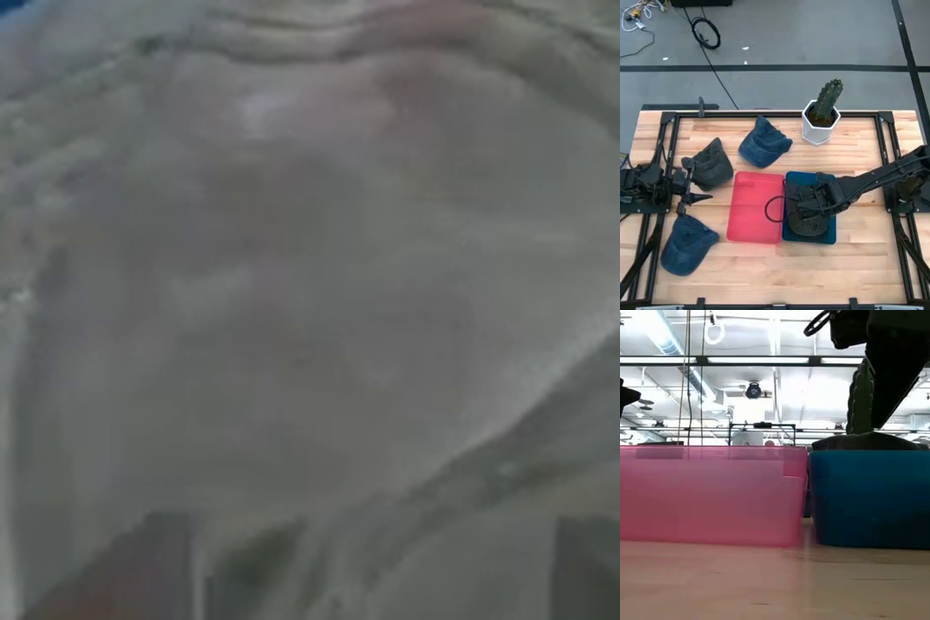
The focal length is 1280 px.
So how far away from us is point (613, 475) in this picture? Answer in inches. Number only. 6.0
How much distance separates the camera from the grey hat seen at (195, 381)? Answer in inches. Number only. 5.4
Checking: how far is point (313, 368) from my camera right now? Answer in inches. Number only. 5.3
